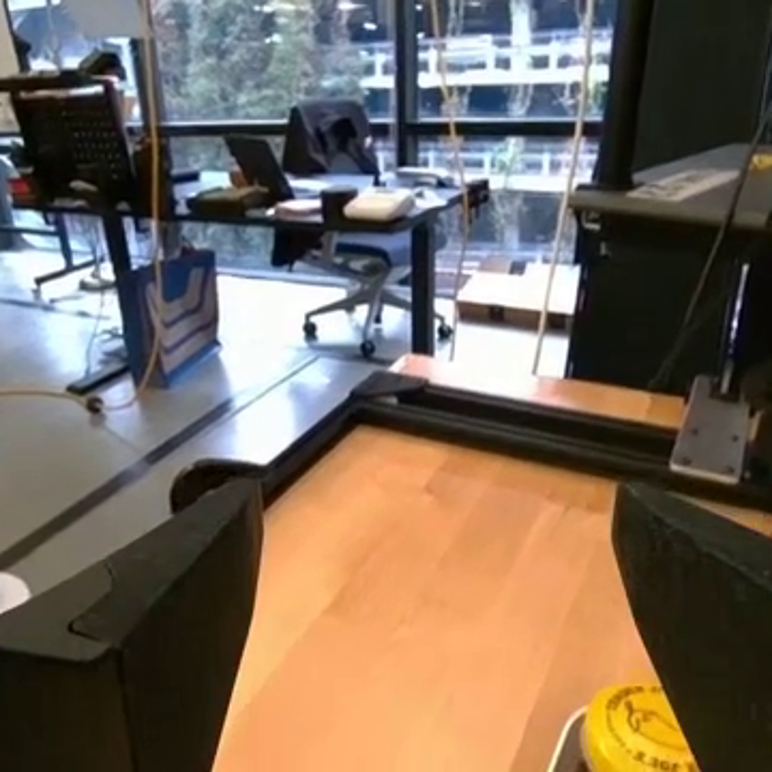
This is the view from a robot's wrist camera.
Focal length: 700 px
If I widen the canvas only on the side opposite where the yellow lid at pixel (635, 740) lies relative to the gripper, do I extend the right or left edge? Left.
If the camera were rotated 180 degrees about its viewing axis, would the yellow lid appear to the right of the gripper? No.
